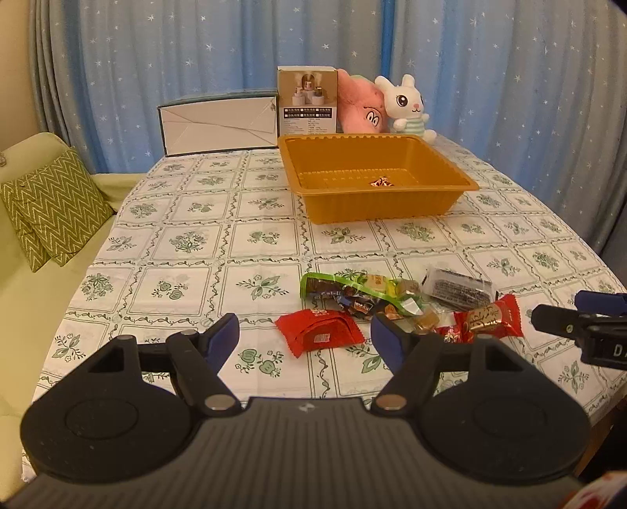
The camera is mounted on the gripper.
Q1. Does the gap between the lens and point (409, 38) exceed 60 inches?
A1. no

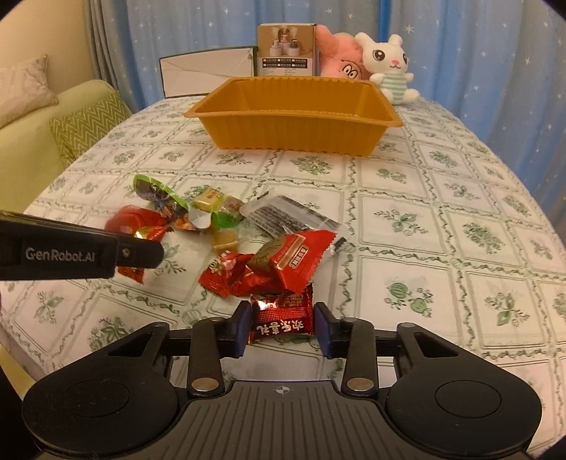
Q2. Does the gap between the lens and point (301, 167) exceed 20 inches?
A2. no

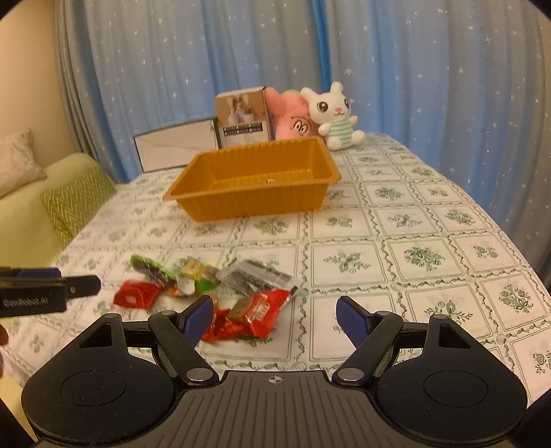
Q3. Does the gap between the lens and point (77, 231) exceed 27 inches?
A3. yes

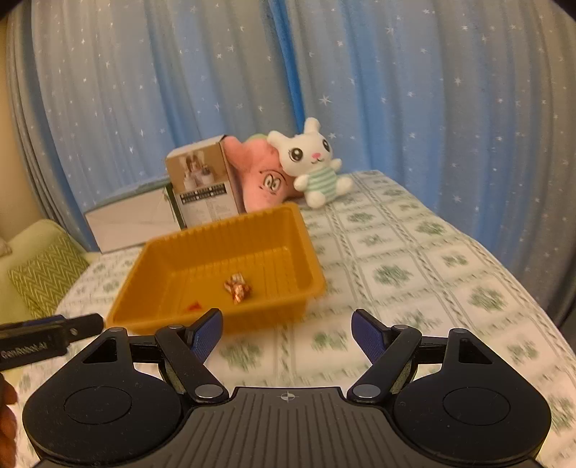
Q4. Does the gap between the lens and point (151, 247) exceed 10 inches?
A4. yes

